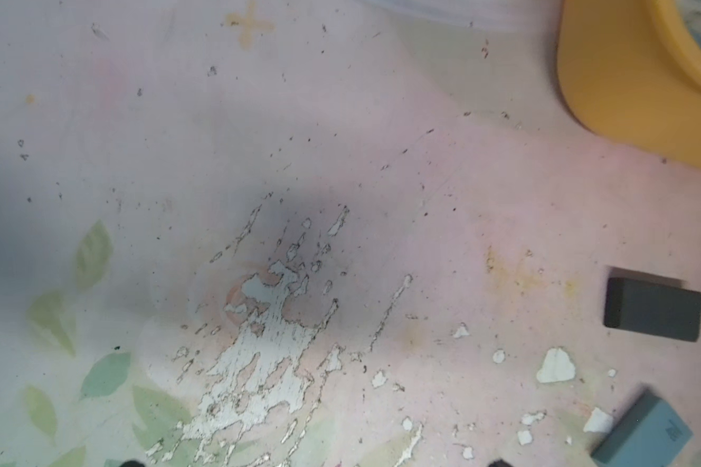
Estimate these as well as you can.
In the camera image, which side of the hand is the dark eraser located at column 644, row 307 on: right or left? right
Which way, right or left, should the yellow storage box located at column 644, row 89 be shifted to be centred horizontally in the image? left
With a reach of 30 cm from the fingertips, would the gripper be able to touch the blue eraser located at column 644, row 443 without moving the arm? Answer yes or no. yes
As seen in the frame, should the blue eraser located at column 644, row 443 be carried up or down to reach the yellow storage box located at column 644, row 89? up
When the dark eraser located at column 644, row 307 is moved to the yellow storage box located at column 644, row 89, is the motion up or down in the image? up
